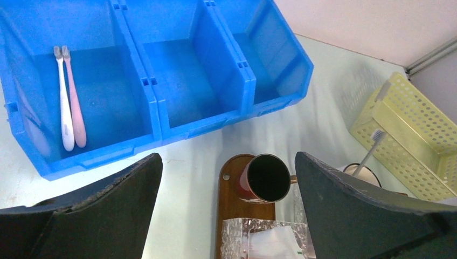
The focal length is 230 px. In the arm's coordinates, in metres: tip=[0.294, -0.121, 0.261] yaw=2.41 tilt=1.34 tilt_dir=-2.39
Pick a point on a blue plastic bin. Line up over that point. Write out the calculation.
Blue plastic bin: pixel (43, 24)
Going straight down, the gripper lands at: (175, 208)
Error right in the picture ≈ -0.235 m
Error up in the picture ≈ 0.256 m
Picture right, in the arm's axes = (cos(yaw), sin(yaw)) = (cos(2.41), sin(2.41)) = (-0.744, 0.668)
Picture up, in the arm's axes = (-sin(yaw), cos(yaw)) = (-0.668, -0.744)
Move = error right * picture right + error up * picture up = -0.235 * (-0.744, 0.668) + 0.256 * (-0.668, -0.744) = (0.004, -0.347) m
Goal = tip + move = (0.294, -0.121) + (0.004, -0.347) = (0.298, -0.468) m
Length of the move = sqrt(0.004^2 + (-0.347)^2) = 0.347 m
Lined up before the move (within 0.02 m)? 0.347 >= 0.02, so no
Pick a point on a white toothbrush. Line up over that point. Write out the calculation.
White toothbrush: pixel (378, 135)
Going straight down, the gripper lands at: (175, 208)
Error right in the picture ≈ 0.300 m
Error up in the picture ≈ 0.108 m
Picture right, in the arm's axes = (cos(yaw), sin(yaw)) = (cos(2.41), sin(2.41)) = (-0.744, 0.668)
Picture up, in the arm's axes = (-sin(yaw), cos(yaw)) = (-0.668, -0.744)
Move = error right * picture right + error up * picture up = 0.300 * (-0.744, 0.668) + 0.108 * (-0.668, -0.744) = (-0.295, 0.120) m
Goal = tip + move = (0.294, -0.121) + (-0.295, 0.120) = (-0.001, -0.001) m
Length of the move = sqrt((-0.295)^2 + 0.120^2) = 0.318 m
Lined up before the move (within 0.02 m)? 0.318 >= 0.02, so no
